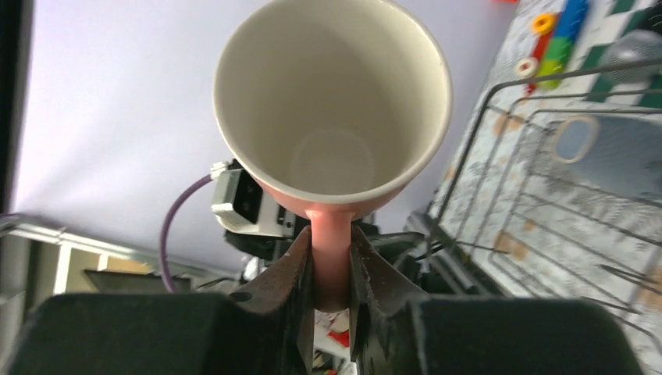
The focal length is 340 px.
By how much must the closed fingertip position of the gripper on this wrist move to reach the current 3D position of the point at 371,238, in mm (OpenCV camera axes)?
(31, 20, 123)

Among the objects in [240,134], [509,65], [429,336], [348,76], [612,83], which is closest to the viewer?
[429,336]

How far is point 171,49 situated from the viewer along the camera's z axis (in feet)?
2.314

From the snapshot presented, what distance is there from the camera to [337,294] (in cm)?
12.0

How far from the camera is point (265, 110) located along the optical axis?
0.142 meters

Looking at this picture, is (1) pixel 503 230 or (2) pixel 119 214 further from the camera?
(2) pixel 119 214

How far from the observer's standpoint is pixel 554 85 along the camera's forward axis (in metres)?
0.484

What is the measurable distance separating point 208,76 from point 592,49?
0.680 m

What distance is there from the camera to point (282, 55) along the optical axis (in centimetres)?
13.4

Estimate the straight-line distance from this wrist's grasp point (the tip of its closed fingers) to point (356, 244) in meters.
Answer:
0.033

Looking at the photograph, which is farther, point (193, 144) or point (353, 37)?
point (193, 144)

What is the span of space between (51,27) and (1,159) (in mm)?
321

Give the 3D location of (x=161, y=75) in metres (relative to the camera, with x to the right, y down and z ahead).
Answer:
(-0.371, -0.249, 0.719)

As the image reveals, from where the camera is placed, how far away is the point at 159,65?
71.3cm

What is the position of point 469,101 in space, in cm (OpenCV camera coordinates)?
(31.8, -21.2, 79.0)

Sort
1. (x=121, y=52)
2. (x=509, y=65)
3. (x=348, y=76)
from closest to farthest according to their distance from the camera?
(x=348, y=76)
(x=509, y=65)
(x=121, y=52)

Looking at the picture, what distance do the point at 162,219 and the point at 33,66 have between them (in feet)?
1.338

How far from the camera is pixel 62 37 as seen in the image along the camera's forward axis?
0.685 m

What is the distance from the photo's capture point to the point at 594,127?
0.273 meters

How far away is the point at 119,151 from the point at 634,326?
91.2 centimetres

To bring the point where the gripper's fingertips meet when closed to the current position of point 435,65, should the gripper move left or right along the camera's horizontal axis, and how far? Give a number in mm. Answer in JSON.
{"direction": "right", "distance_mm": 36}

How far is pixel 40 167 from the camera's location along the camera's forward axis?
0.760 m

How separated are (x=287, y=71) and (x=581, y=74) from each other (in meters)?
0.459

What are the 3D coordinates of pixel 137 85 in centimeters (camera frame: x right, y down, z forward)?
(-42.5, -22.8, 72.1)

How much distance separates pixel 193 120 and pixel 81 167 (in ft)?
0.933

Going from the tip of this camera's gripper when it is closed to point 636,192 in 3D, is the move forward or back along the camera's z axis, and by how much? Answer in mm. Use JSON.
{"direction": "forward", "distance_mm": 141}

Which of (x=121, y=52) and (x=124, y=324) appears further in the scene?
(x=121, y=52)
